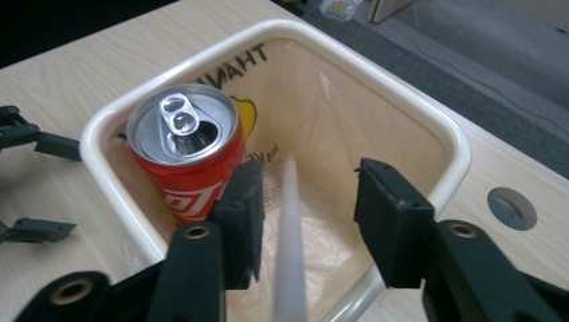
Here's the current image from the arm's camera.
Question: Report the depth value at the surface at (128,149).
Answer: approx. 16.9 cm

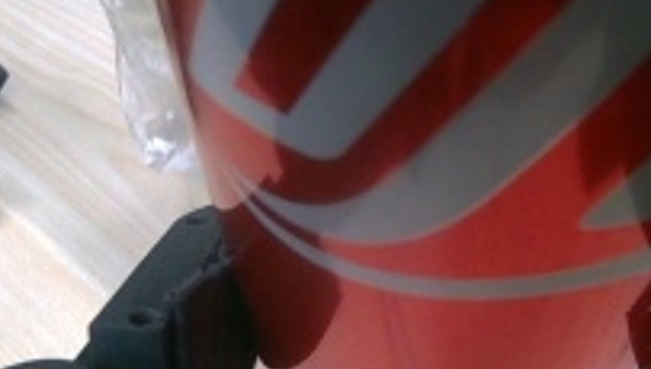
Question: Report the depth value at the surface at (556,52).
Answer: approx. 4.1 cm

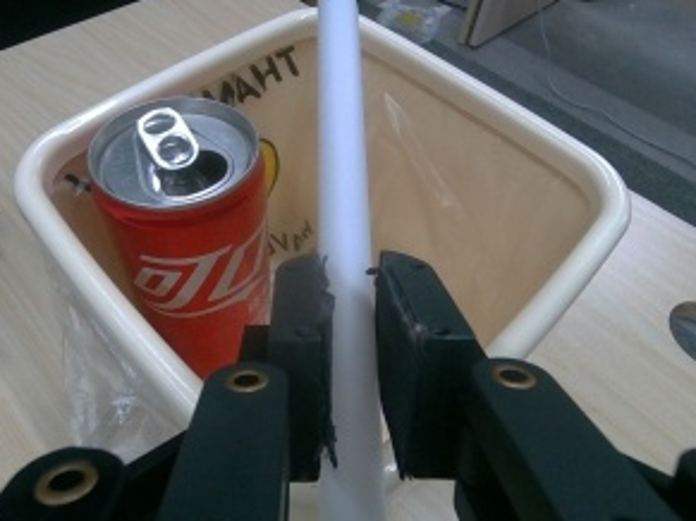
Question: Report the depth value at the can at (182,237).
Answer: approx. 15.5 cm

